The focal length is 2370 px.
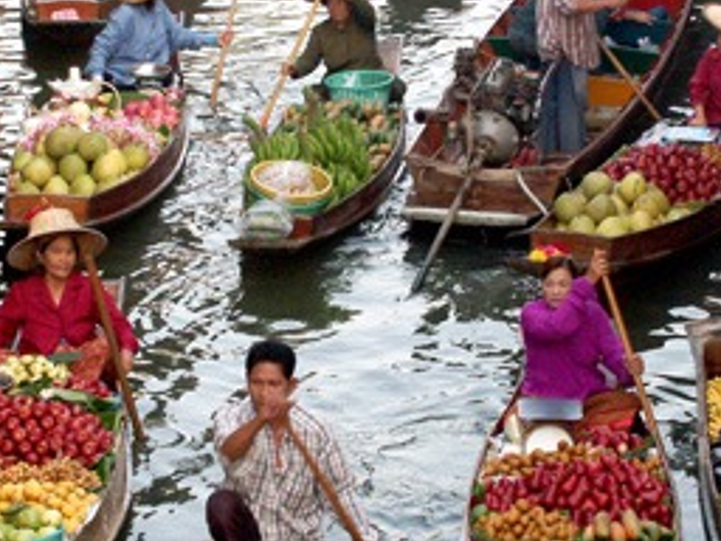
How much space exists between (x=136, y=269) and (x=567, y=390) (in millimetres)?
4260

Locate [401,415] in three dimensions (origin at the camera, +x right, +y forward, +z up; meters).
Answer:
(0.22, 12.75, -0.78)

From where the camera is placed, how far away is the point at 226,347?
1369 cm

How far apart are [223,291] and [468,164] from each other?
5.67 ft

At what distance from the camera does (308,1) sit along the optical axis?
68.1ft

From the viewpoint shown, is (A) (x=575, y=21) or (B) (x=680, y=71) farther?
(B) (x=680, y=71)

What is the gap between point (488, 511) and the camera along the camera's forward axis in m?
10.4

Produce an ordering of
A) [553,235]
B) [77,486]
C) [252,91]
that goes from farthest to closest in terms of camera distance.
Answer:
1. [252,91]
2. [553,235]
3. [77,486]

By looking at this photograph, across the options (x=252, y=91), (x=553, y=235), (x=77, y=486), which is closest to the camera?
(x=77, y=486)

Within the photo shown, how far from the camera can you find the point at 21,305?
1186 centimetres

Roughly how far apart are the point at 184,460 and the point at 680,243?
368 centimetres

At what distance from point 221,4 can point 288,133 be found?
5765 mm

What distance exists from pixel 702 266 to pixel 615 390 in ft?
11.2

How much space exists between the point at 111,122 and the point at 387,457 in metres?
4.18

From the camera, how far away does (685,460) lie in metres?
12.1

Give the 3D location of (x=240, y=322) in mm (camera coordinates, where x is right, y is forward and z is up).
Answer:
(-707, 14050, -309)

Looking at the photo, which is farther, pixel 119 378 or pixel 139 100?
pixel 139 100

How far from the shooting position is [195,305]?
14.2 m

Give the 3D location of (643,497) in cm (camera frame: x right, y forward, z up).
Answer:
(123, 1030, -99)

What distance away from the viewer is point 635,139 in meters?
16.6

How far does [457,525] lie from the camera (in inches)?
448

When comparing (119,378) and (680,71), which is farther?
(680,71)

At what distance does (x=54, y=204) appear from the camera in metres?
14.3
